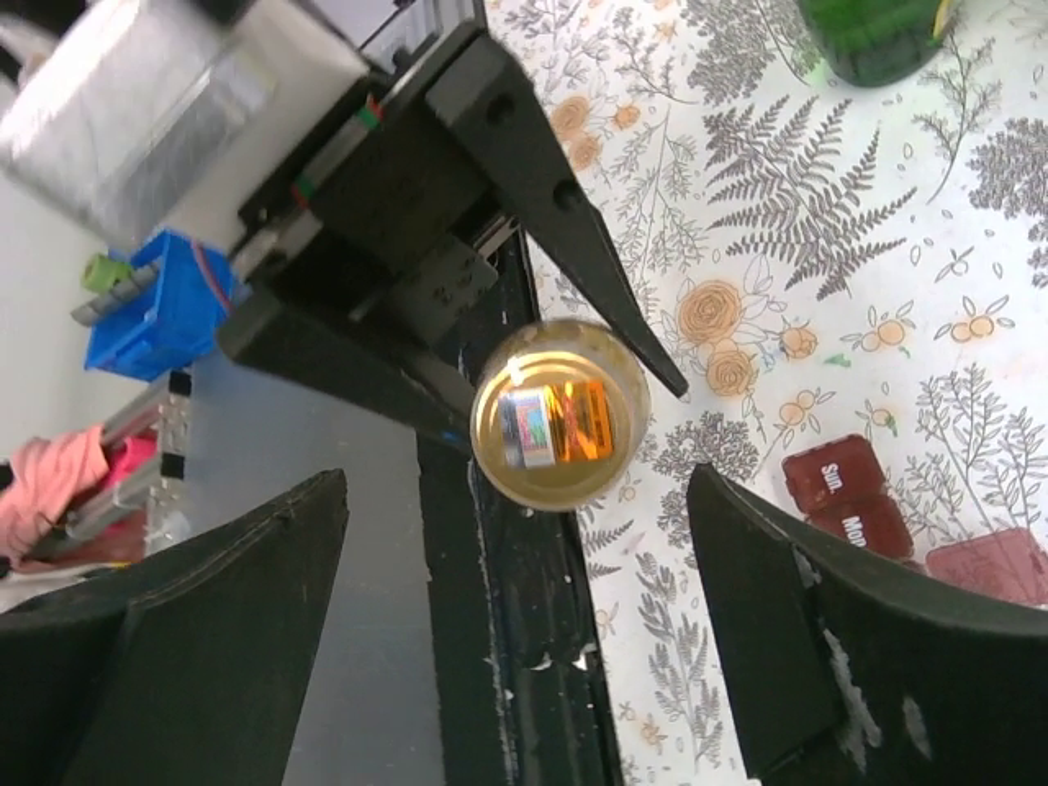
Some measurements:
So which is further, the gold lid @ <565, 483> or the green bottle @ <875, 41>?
The green bottle is the farther one.
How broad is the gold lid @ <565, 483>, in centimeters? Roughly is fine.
4 cm, roughly.
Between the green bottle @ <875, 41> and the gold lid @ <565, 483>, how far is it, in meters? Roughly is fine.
It comes to 0.31 m.
